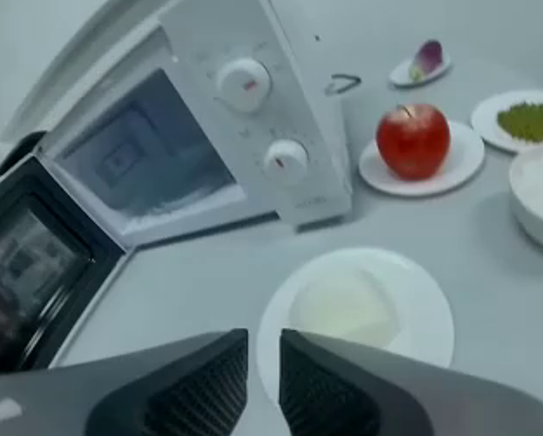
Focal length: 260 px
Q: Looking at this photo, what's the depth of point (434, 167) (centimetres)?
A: 25.2 centimetres
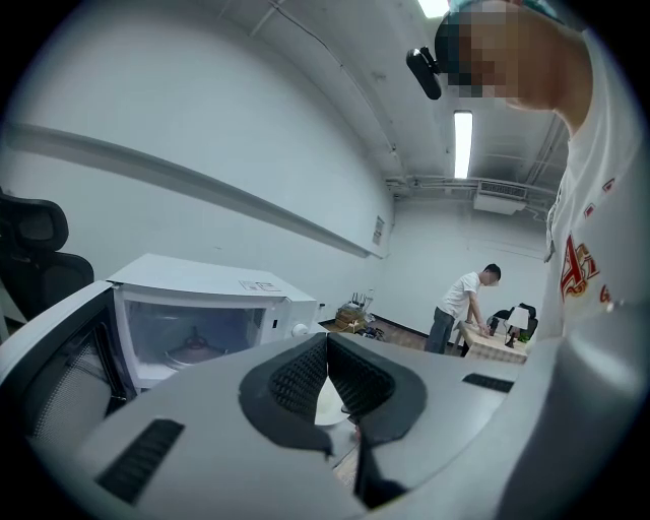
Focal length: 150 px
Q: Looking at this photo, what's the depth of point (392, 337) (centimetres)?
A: 257.0 centimetres
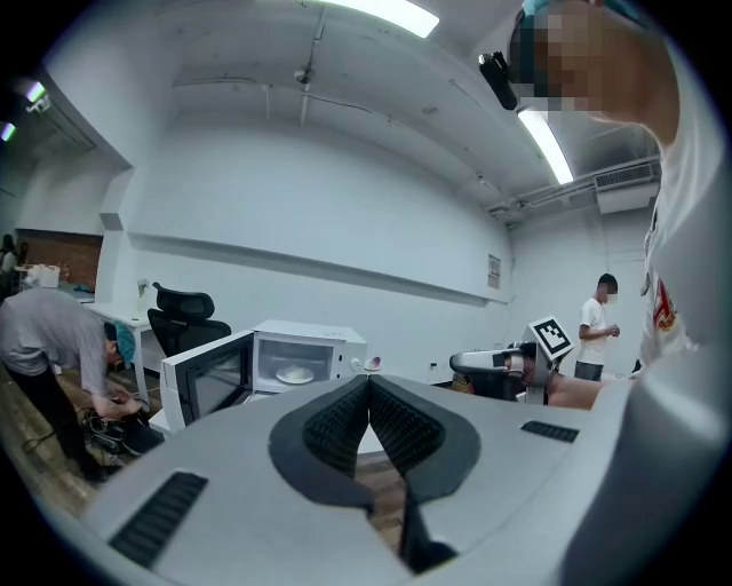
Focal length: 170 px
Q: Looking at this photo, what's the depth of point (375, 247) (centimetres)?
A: 176.4 centimetres
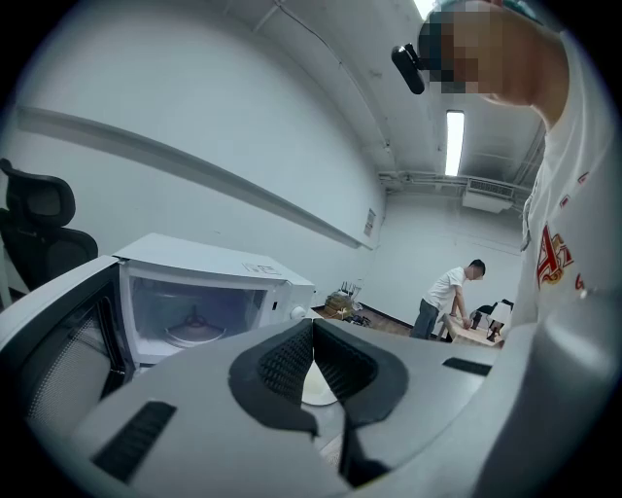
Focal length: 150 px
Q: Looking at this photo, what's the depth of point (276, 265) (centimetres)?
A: 48.2 centimetres
